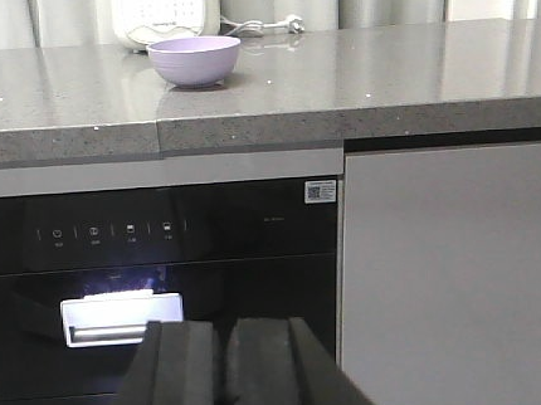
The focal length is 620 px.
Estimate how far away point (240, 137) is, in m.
0.75
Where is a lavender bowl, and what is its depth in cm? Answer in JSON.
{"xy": [200, 62], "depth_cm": 84.3}
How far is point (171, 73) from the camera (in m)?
0.86
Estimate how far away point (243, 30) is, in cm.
131.3
